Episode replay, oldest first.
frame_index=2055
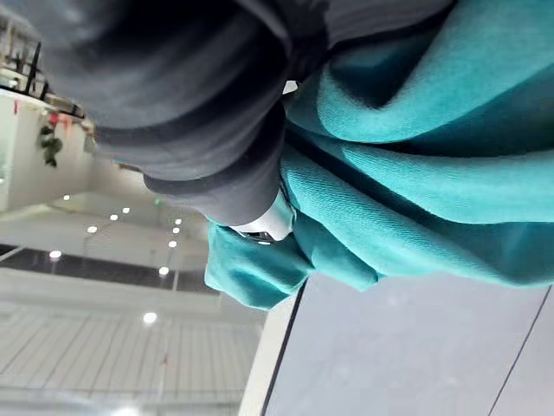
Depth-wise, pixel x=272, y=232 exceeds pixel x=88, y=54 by 6.7 centimetres.
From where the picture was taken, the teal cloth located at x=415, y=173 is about 7.8 centimetres away.
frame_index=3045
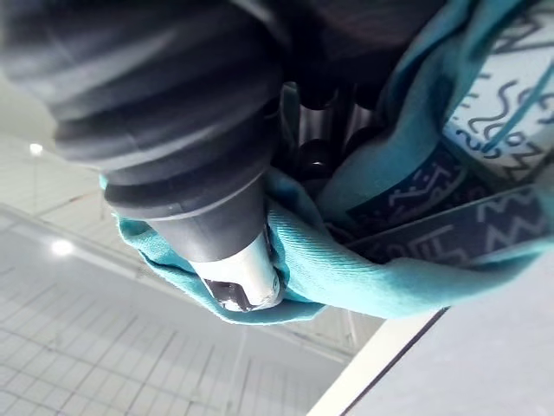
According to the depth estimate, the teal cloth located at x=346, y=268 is 6.9 centimetres from the camera.
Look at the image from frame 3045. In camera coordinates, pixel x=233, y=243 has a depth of 6.6 centimetres.
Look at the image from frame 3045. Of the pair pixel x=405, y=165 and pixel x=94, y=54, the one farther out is pixel x=405, y=165.
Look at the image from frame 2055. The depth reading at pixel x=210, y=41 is 4.7 centimetres.
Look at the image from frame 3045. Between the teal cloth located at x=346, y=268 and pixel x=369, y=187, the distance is 2.4 centimetres.
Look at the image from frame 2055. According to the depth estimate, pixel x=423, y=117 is 7.2 centimetres from the camera.
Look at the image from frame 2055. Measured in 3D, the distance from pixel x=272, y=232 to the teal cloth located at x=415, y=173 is 5.9 centimetres.
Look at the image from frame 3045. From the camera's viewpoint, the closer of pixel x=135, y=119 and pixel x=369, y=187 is pixel x=135, y=119.
